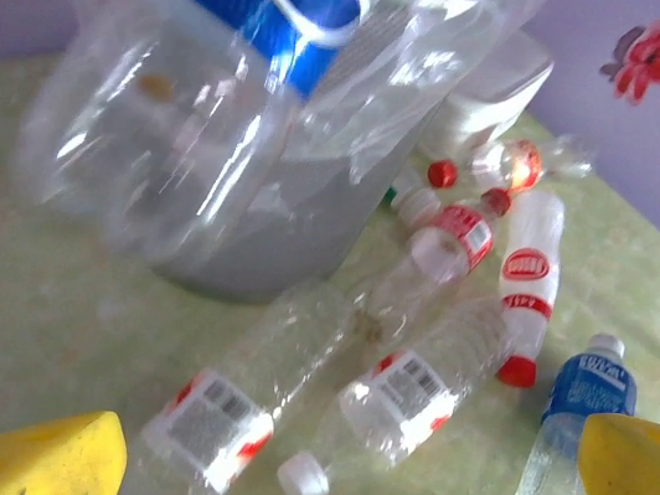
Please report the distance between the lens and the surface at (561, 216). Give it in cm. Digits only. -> 49.1
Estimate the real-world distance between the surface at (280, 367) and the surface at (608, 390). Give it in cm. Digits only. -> 26.0
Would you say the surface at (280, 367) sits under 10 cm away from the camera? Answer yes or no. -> no
